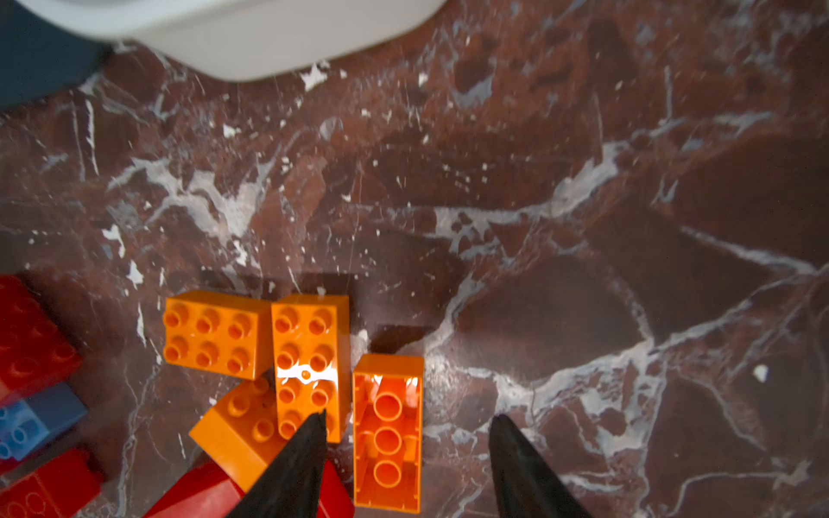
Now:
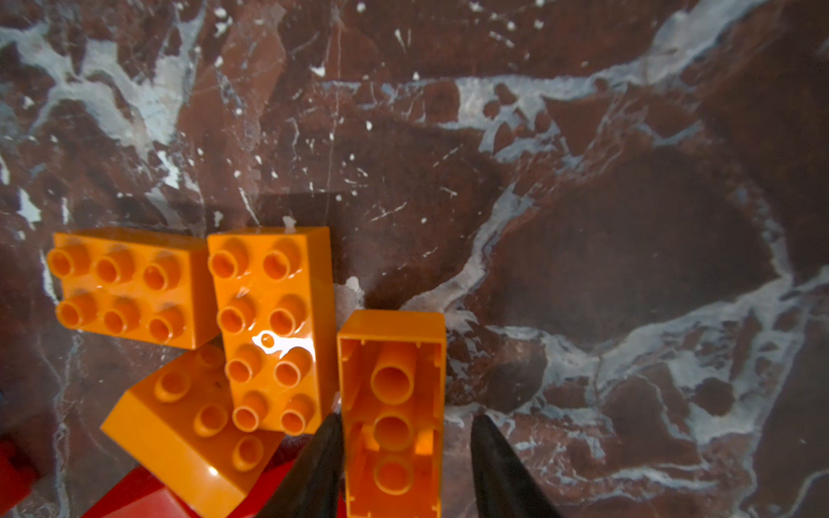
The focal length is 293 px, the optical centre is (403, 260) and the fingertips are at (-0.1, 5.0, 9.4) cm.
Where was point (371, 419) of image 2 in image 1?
[373, 431]
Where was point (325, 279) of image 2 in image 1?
[345, 332]
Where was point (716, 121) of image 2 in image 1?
[595, 241]
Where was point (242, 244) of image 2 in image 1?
[295, 311]
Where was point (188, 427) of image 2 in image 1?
[249, 435]
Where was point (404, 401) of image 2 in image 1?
[395, 419]
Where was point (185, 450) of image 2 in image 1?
[248, 451]
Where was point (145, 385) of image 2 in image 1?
[222, 404]
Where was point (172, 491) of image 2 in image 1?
[234, 482]
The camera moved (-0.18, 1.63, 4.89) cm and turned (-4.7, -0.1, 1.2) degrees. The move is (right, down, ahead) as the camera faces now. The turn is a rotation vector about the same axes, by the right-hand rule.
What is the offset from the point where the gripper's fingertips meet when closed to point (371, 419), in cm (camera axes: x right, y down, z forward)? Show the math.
In image 1: (373, 431)
Lens distortion: small, but non-square pixels can throw off triangulation
Depth ≈ 9.1 cm
Right of the camera ≈ -1.0 cm
Down from the camera ≈ 4.6 cm
From the fingertips = (right, down, depth) - fingertips = (-1.0, 4.6, 9.1) - (-0.1, 5.0, 9.4) = (-0.9, -0.4, -0.3) cm
Between the fingers? yes
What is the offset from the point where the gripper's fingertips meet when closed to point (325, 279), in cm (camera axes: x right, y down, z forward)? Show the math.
In image 1: (345, 332)
Lens distortion: small, but non-square pixels can throw off triangulation
Depth ≈ 9.8 cm
Right of the camera = (x - centre x) × depth / focal length = (325 - 403) × 9.8 / 293 = -2.6 cm
Down from the camera = (y - centre y) × depth / focal length = (279 - 260) × 9.8 / 293 = 0.6 cm
From the fingertips = (right, down, depth) - fingertips = (-2.6, 0.6, 9.8) - (-0.1, 5.0, 9.4) = (-2.5, -4.4, 0.4) cm
Between the fingers? no
